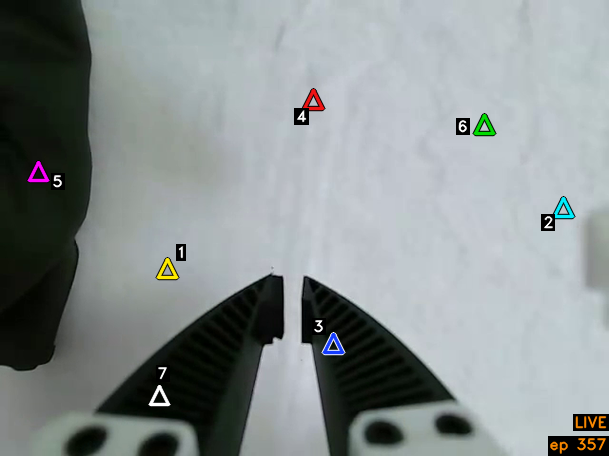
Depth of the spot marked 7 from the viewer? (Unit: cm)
8.5 cm
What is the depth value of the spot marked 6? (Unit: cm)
15.1 cm
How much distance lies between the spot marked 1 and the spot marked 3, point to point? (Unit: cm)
9.8 cm
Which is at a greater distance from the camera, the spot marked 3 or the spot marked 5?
the spot marked 5
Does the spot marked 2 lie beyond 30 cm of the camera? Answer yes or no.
no
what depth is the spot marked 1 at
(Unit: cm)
17.5 cm
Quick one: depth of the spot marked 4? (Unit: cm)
15.3 cm
